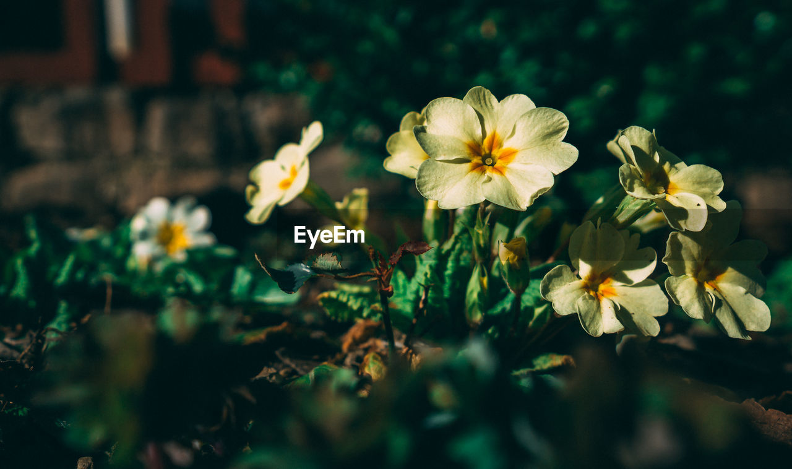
I'd like the distance from the camera to the green stem @ (387, 324). 5.6 inches.
Calculate the distance from the green stem @ (387, 324) to the flower petal @ (517, 185). 1.8 inches.
How far into the scene is the flower petal @ (517, 185), counting from the camera? 5.0 inches.
